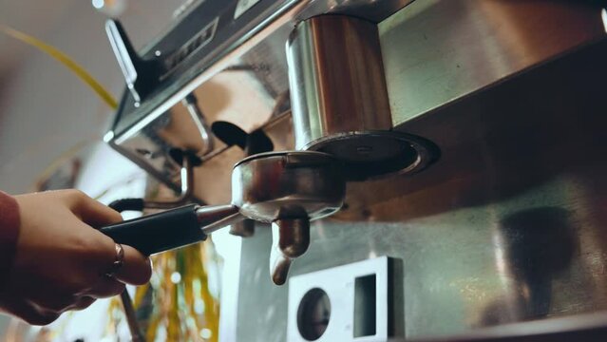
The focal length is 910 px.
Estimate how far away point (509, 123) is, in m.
0.68
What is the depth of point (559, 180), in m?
0.69
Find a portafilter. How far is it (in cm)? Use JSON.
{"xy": [251, 199], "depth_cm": 63.6}
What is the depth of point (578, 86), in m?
0.63
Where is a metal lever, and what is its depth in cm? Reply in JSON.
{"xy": [132, 63], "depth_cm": 88.5}
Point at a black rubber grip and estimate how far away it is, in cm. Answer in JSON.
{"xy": [159, 231], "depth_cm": 67.4}
